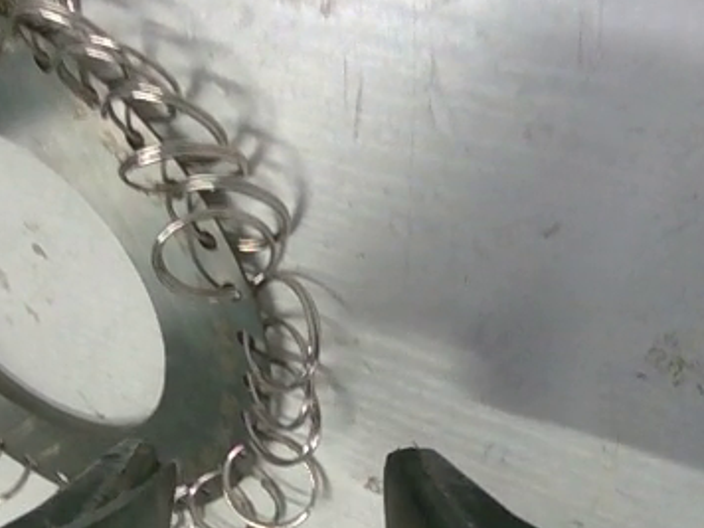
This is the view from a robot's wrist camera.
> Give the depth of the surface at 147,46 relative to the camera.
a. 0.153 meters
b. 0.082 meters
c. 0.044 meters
a. 0.153 meters
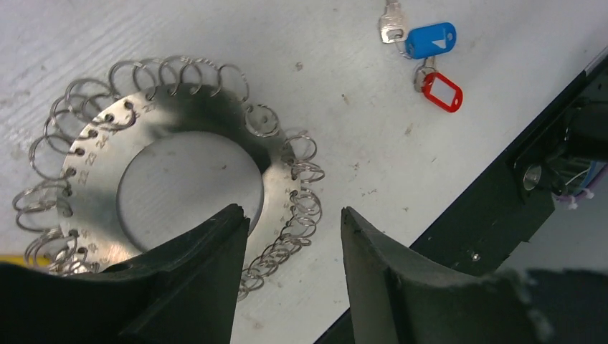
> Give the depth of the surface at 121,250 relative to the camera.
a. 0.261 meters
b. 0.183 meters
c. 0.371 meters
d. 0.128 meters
b. 0.183 meters
